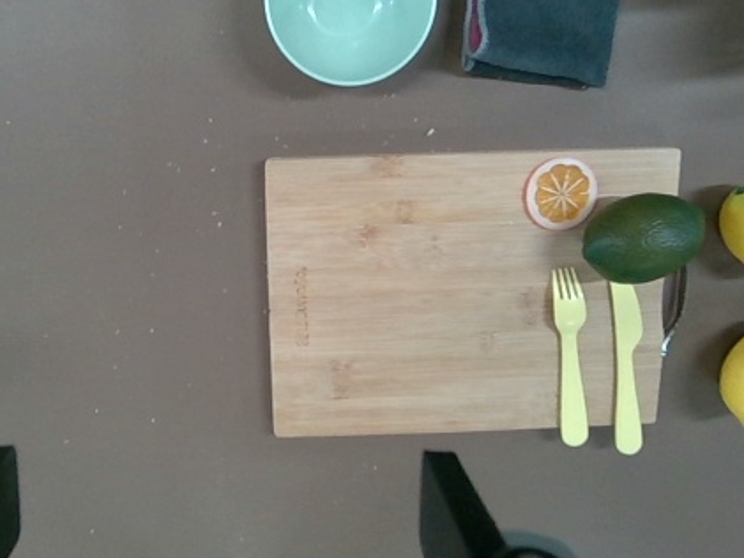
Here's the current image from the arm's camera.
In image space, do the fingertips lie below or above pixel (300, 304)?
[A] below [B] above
A
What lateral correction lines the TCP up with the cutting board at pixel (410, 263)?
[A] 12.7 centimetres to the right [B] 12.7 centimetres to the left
A
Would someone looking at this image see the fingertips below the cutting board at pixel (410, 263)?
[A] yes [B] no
A
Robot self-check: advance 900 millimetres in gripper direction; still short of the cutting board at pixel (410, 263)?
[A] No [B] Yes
A
